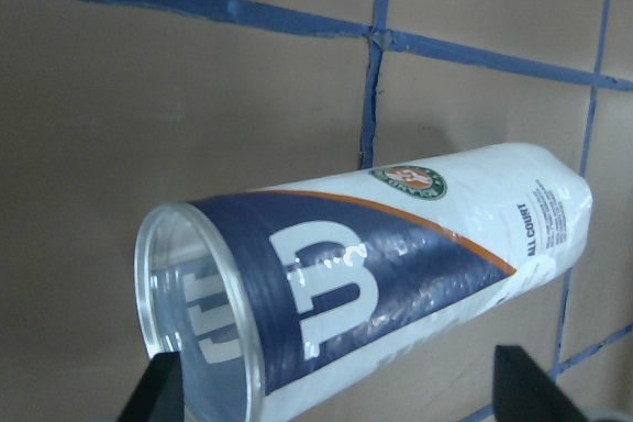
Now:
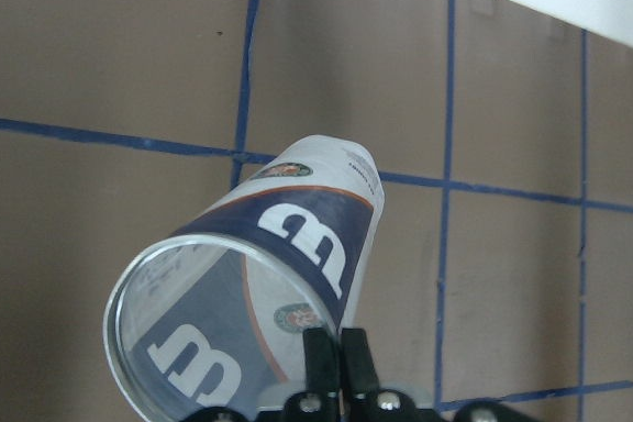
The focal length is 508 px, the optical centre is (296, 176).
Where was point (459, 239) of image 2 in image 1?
[598, 157]
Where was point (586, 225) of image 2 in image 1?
out of view
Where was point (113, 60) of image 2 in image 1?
out of view
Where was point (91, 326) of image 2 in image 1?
hidden
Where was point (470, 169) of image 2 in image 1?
[619, 60]
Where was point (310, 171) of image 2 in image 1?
moved
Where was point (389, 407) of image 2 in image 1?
on the gripper
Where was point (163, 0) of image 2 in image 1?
out of view
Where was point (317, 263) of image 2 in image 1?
moved
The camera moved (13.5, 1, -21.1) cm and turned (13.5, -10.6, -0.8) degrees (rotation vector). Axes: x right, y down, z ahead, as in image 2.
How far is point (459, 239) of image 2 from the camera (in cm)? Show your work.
In image 1: (598, 157)
Lens distortion: small
With the camera's turn undone = (598, 157) rotated by (-13.5, 10.6, 0.8) degrees = (751, 290)
Parallax in x = 751 - 459 = 292 px
Pixels from centre = 751 - 296 = 455 px
Depth = (focal length * move right - pixels from centre * move ahead) / parallax = (508 * 13.5 - 455 * (-21.1)) / 292 = (6858 - (-9600.5)) / 292 = 16458.5 / 292 = 56.4 cm
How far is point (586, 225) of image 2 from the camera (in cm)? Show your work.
In image 1: out of view, so can't triangulate
Depth ~ 65.9 cm
